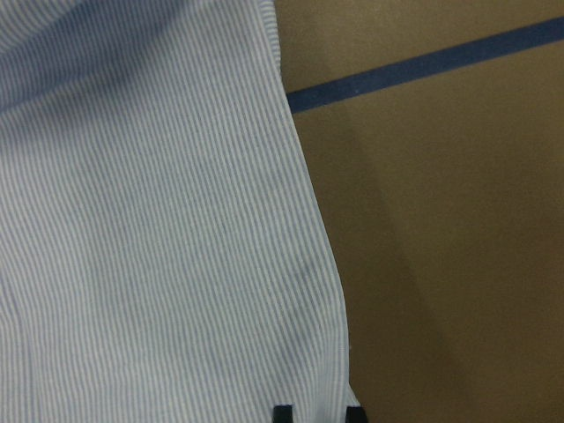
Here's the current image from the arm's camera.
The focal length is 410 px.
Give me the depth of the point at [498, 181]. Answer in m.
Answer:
~0.178 m
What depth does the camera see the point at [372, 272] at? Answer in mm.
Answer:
~184 mm
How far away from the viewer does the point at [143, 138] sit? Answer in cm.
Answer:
~18.8 cm
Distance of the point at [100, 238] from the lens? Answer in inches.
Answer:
~7.4 in
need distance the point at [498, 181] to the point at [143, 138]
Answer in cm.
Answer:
~16.0 cm
